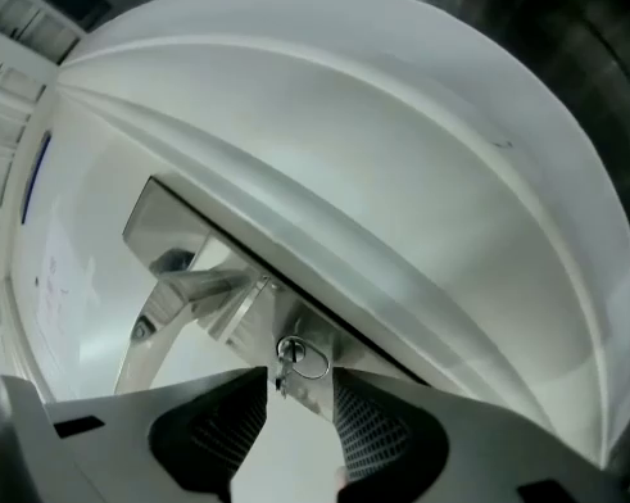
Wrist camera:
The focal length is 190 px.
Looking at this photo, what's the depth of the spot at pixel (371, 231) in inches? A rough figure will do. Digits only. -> 4
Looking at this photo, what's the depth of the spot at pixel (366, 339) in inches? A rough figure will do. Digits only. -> 5
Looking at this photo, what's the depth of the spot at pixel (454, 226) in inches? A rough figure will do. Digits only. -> 3
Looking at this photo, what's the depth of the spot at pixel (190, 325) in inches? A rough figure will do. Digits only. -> 5
